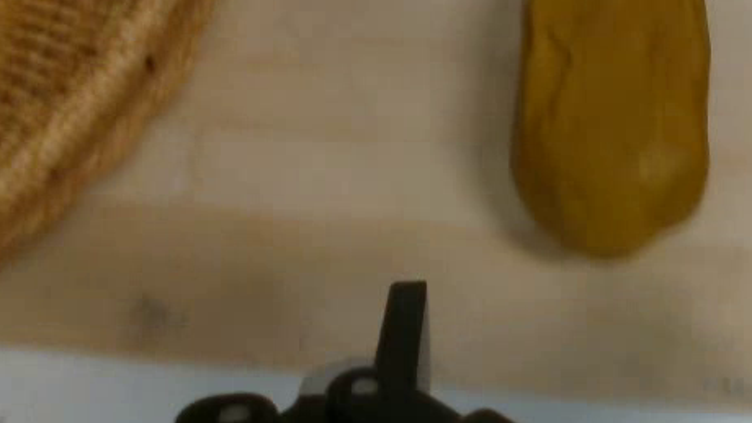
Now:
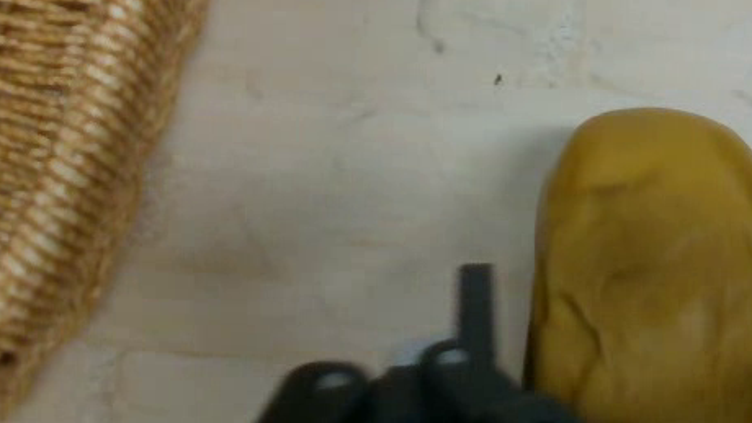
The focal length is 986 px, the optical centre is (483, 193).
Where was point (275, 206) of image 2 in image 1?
[315, 16]
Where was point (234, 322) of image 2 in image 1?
[287, 103]
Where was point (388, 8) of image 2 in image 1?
out of view
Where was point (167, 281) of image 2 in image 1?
[233, 74]
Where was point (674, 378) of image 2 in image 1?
[626, 72]
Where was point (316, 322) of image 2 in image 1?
[352, 100]
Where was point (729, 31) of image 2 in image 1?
out of view
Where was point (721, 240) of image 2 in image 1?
out of view
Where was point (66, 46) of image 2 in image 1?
out of view
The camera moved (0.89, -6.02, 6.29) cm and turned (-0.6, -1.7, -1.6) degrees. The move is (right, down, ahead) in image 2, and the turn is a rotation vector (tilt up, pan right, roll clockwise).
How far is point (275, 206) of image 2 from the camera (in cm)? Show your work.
Match in image 1: (315, 16)
Lens distortion: small
With the camera's turn undone = (315, 16) rotated by (0.6, 1.7, 1.6) degrees = (350, 2)
Shift in y = 2 - 206 = -204 px
Pixels from centre = 2 - 193 = -191 px
Depth = (focal length × move down - pixels from centre × move ahead) / shift = (986 × (-6.02) - (-191) × 6.29) / (-204) = (-5935.72 - (-1201.39)) / (-204) = -4734.33 / (-204) = 23.2 cm
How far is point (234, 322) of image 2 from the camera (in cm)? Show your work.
Match in image 1: (287, 103)
Lens distortion: small
With the camera's turn undone = (287, 103) rotated by (0.6, 1.7, 1.6) degrees = (320, 88)
Shift in y = 88 - 322 = -234 px
Pixels from centre = 88 - 193 = -105 px
Depth = (focal length × move down - pixels from centre × move ahead) / shift = (986 × (-6.02) - (-105) × 6.29) / (-234) = (-5935.72 - (-660.45)) / (-234) = -5275.27 / (-234) = 22.5 cm
